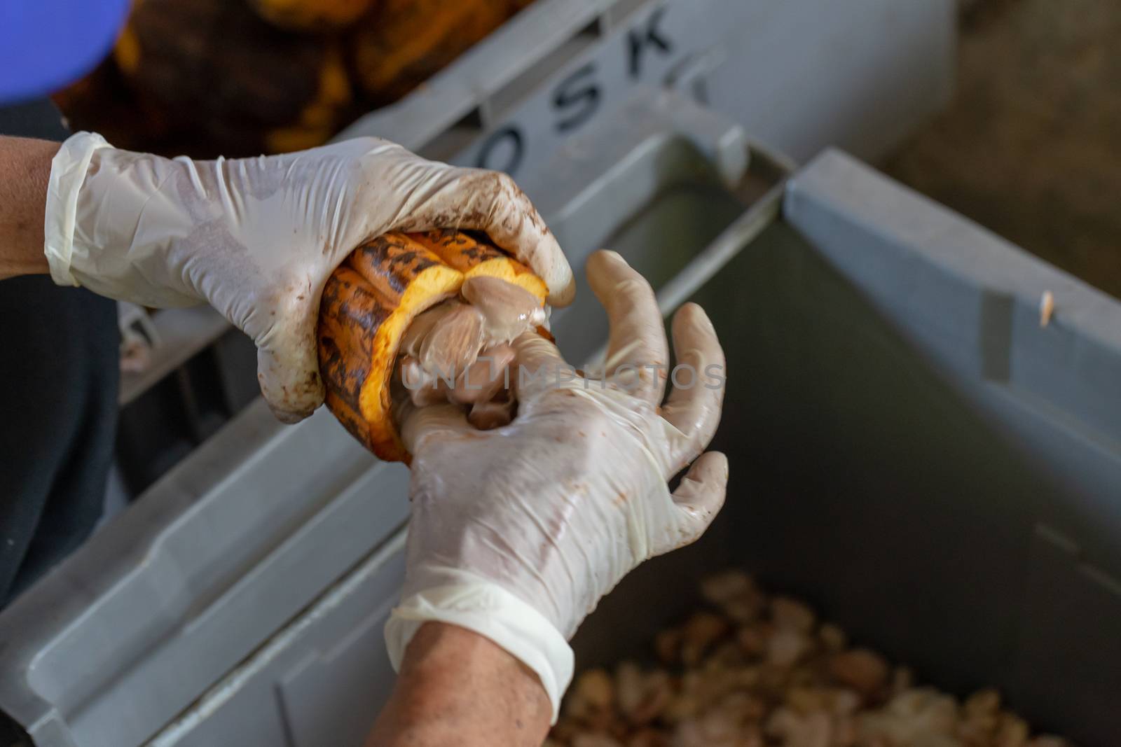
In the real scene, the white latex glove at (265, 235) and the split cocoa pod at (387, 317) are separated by 7.3 centimetres, point to point.
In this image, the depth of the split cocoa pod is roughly 69.3 centimetres.
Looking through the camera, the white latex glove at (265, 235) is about 72.6 centimetres away.
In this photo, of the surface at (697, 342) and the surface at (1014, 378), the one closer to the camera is the surface at (697, 342).
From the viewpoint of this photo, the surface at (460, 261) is 72.1 centimetres away.
